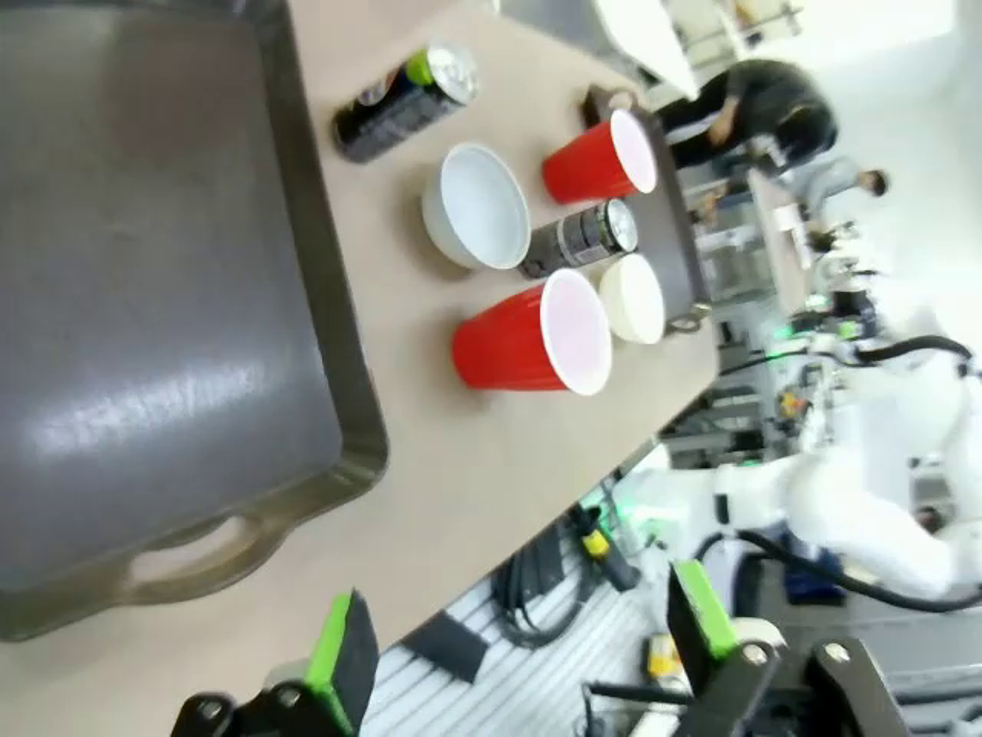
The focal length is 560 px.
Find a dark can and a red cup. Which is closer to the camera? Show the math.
Dark can: at (434, 83), depth ≈ 32.4 cm
Red cup: at (543, 338), depth ≈ 38.9 cm
Depths: 32.4 < 38.9
Answer: dark can
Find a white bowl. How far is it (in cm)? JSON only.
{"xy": [622, 292], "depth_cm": 63.7}
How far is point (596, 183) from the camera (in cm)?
58.3
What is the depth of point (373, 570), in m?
0.40
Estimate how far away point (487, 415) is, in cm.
51.8
